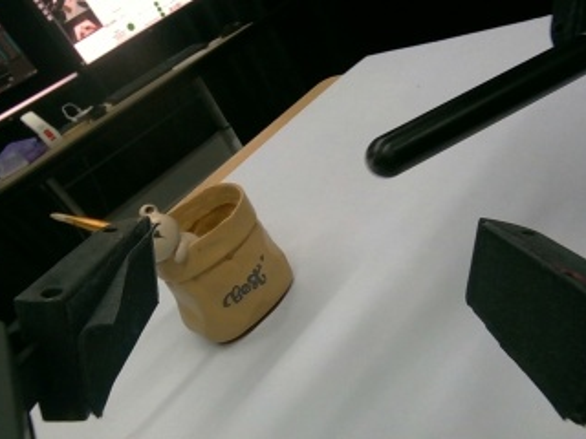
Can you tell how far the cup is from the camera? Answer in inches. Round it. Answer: 10
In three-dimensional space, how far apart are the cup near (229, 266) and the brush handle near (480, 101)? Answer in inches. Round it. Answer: 7
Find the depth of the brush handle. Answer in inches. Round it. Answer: 4
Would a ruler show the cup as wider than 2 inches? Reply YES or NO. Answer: YES
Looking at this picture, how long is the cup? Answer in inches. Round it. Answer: 4
